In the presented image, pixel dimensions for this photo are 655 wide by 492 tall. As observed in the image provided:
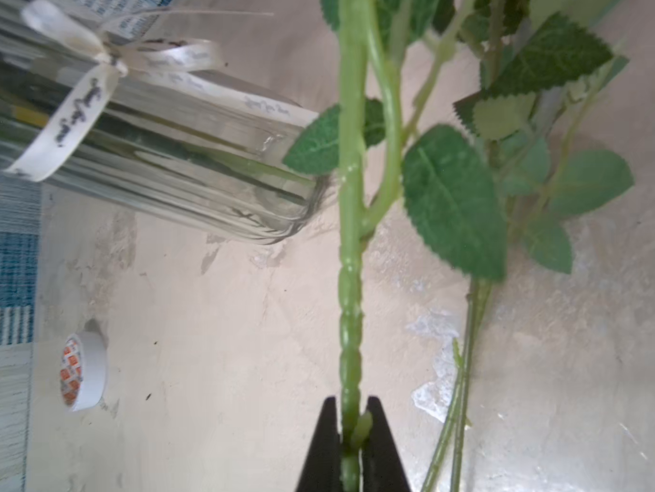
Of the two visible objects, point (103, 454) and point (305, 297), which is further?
point (103, 454)

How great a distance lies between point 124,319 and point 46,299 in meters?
0.328

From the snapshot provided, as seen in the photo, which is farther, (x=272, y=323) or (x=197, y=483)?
(x=197, y=483)

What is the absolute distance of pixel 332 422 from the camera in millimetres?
85

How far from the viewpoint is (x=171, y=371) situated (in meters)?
0.357

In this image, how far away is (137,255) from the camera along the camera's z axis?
43.4cm

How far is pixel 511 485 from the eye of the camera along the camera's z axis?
0.152 m

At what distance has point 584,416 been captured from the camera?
13.5 cm

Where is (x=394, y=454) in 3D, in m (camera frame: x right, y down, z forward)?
(0.016, 0.044, 0.073)

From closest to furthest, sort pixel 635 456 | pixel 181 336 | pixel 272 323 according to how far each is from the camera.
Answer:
pixel 635 456 < pixel 272 323 < pixel 181 336

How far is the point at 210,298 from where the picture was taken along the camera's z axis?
32.5cm

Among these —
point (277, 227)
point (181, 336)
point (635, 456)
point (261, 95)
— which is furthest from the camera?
point (181, 336)

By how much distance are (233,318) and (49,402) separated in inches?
19.79

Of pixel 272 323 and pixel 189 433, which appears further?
pixel 189 433

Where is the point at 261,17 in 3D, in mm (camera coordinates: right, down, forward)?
(-61, -203, 310)

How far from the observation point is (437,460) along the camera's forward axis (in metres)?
0.174

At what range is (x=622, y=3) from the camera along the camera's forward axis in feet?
0.439

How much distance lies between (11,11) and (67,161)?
0.053 metres

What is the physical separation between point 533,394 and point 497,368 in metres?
0.019

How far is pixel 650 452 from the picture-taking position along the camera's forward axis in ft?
0.393

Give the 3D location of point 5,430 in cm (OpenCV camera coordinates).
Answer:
(-58.9, 31.6, 67.8)

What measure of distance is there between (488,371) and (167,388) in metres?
0.329

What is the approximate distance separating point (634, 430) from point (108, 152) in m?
0.261
